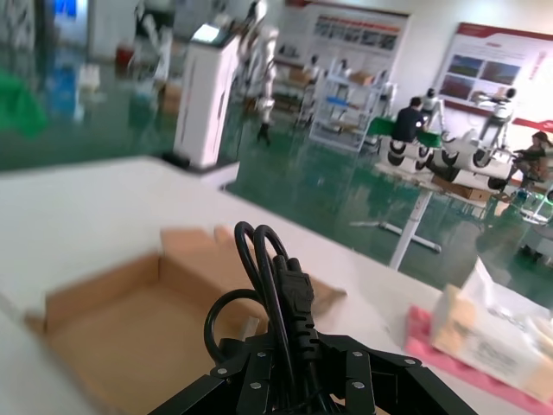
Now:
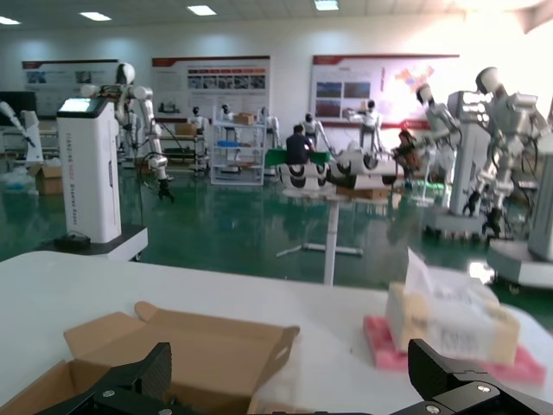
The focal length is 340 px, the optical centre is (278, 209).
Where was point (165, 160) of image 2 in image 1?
[272, 104]
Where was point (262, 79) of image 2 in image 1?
[392, 40]
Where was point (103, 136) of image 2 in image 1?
[223, 68]
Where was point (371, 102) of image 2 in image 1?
[511, 90]
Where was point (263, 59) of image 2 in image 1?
[401, 17]
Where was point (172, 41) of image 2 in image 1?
out of view
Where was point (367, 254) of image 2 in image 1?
[446, 253]
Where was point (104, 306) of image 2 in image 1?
[191, 220]
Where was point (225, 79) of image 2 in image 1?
[354, 32]
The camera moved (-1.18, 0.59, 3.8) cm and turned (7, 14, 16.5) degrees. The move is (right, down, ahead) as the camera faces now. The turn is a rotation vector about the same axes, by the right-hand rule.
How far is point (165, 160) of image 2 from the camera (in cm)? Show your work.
Same point in image 1: (272, 104)
Lens distortion: small
Corrected for the turn = (272, 104) rotated by (-7, -14, -16.5) degrees = (165, 162)
Parallax in y = 162 - 160 = 2 px, too small to triangulate
Estimated depth ~ 258.7 cm
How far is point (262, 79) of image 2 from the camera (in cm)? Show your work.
Same point in image 1: (392, 40)
Lens distortion: small
Corrected for the turn = (392, 40) rotated by (-7, -14, -16.5) degrees = (261, 82)
Parallax in y = 82 - 79 = 3 px, too small to triangulate
Estimated depth ~ 629.1 cm
